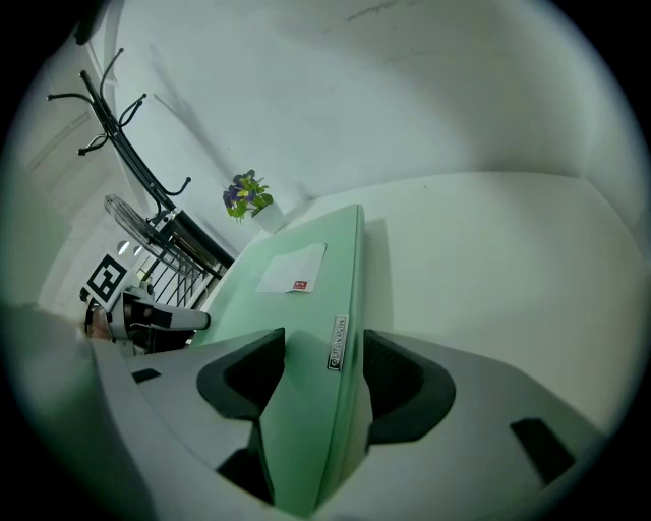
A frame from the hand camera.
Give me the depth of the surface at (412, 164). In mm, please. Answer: 236 mm
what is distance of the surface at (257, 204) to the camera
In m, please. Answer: 0.311 m
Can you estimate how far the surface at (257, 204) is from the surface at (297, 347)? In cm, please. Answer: 30.7 cm
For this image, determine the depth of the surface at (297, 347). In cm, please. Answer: 9.7 cm
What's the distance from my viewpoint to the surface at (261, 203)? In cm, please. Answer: 31.5 cm
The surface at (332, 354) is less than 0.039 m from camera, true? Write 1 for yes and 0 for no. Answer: 0
